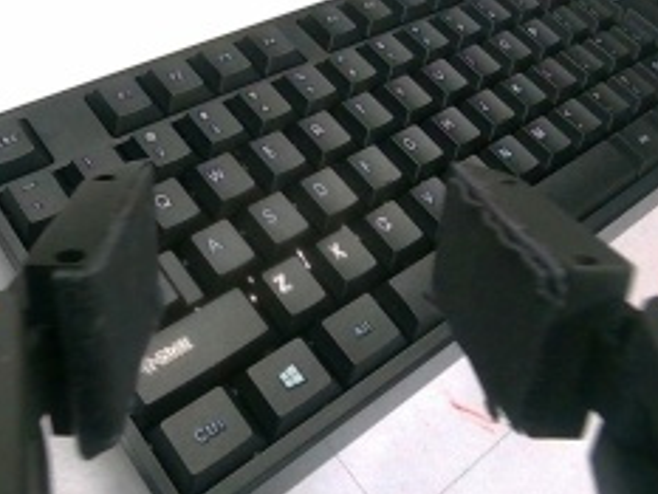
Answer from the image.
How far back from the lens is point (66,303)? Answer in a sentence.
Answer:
Its depth is about 7.5 cm.
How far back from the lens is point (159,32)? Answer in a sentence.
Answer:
Its depth is about 23.1 cm.
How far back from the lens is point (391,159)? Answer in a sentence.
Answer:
Its depth is about 19.9 cm.
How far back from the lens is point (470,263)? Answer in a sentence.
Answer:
Its depth is about 10.5 cm.
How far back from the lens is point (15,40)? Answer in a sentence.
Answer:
Its depth is about 21.0 cm.
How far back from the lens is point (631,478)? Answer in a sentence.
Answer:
Its depth is about 7.8 cm.
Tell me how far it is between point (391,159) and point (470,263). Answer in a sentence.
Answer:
My estimate is 9.9 cm.
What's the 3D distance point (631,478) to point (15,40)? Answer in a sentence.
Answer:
They're about 22.3 cm apart.
